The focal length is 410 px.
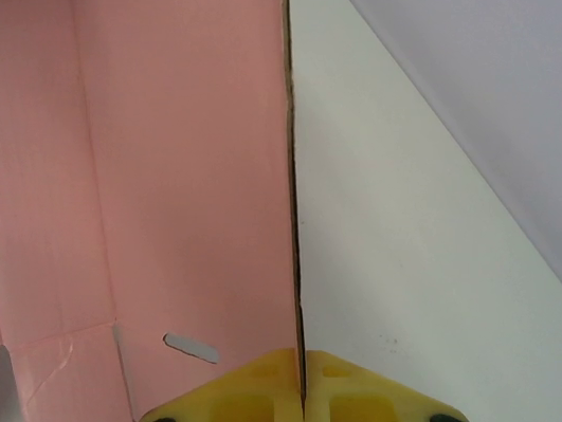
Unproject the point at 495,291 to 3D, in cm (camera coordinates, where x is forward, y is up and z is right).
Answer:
(38.5, -7.7, 20.5)

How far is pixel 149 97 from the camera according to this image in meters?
0.119

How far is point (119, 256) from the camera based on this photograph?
5.32 inches

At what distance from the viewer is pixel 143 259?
13.0 cm

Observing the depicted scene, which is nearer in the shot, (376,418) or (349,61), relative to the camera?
(376,418)

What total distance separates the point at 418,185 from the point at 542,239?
0.675 feet

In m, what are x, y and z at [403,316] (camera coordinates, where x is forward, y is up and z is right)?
(0.310, -0.080, 0.093)

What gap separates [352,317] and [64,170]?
0.213 metres

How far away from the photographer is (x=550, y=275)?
453 millimetres

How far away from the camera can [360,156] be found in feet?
1.181

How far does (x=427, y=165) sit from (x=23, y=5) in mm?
365

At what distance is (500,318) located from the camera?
37.1 centimetres

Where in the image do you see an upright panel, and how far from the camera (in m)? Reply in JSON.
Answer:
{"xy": [166, 168], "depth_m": 0.120}

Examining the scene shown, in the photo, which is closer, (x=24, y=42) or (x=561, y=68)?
(x=24, y=42)

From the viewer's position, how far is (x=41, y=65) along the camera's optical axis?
12.3 cm

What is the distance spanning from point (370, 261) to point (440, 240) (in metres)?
0.097

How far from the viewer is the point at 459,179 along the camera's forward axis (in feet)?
1.421

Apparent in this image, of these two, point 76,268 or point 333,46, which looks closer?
point 76,268
